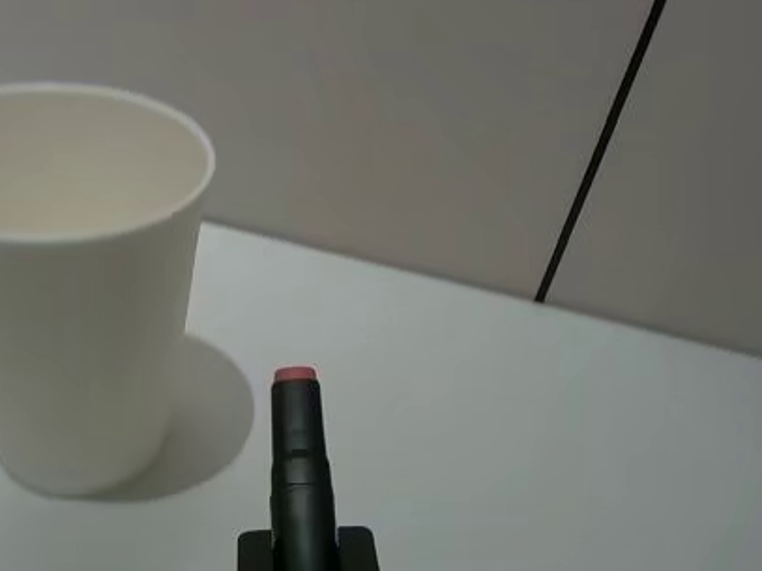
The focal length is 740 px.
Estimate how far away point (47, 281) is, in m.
0.180
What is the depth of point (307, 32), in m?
0.307
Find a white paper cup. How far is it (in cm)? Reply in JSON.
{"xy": [43, 201], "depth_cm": 24.0}
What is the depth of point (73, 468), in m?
0.240
